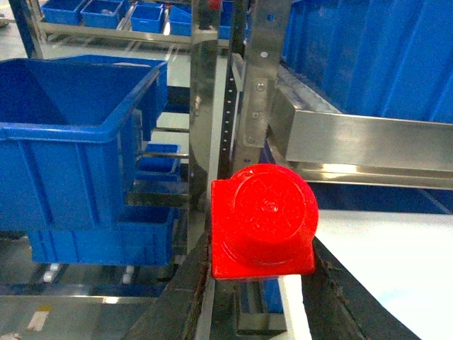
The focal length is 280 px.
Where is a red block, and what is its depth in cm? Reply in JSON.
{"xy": [264, 223], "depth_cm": 7.4}
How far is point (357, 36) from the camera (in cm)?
36.6
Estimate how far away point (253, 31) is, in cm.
39.6
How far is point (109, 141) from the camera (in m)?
0.344
